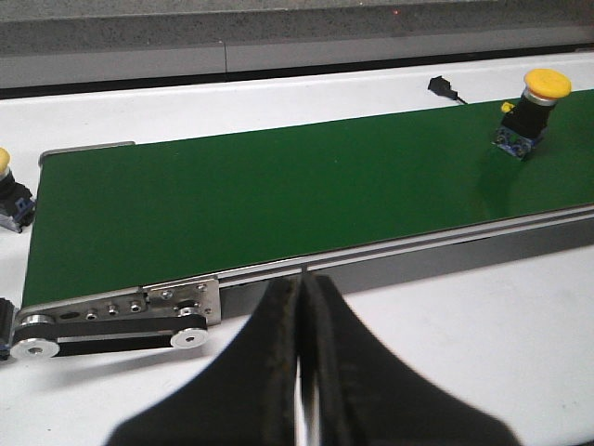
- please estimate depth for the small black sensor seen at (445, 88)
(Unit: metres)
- about 0.601 m
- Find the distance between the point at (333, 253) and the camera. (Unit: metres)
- about 0.347 m
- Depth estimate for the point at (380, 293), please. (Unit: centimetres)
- about 40.2 cm
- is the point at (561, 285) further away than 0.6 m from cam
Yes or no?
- no
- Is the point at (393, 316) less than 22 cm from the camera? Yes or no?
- no
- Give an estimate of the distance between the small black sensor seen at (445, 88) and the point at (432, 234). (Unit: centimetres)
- about 30.8 cm
